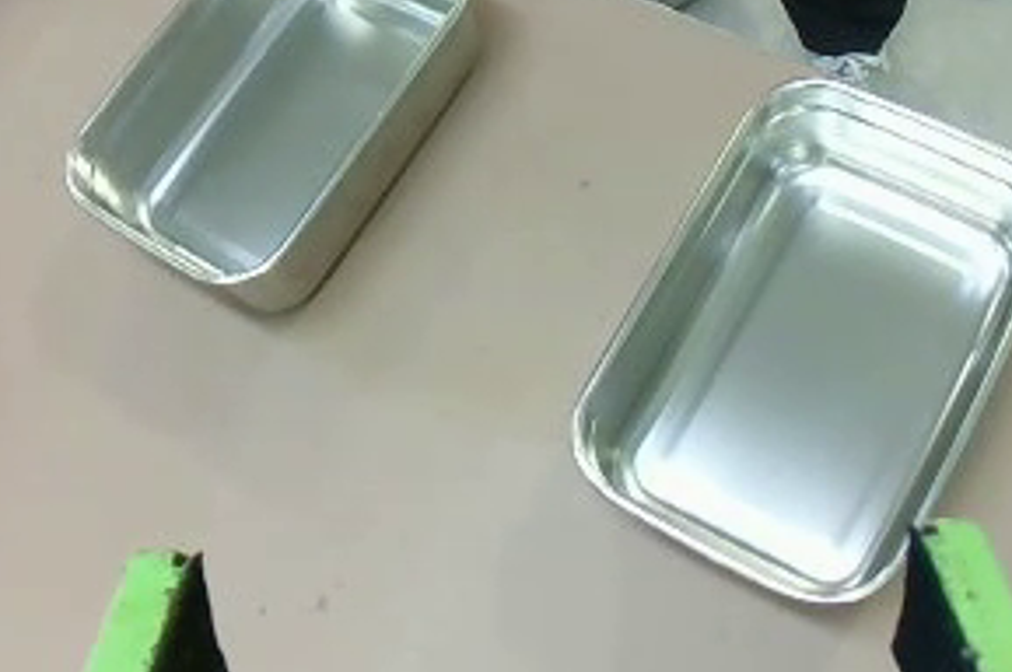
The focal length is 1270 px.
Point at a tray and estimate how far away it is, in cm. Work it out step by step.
Pixel: (782, 404)
Endpoints: (670, 247), (971, 419)
Apparent size = sqrt((971 - 670)^2 + (419 - 247)^2) = 347 px
True size ≈ 13.4 cm
Depth = focal length * true size / apparent size = 1270 * 13.4 / 347 = 49.0 cm
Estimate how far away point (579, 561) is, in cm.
47.9
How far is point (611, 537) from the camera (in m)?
0.480
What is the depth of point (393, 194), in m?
0.569
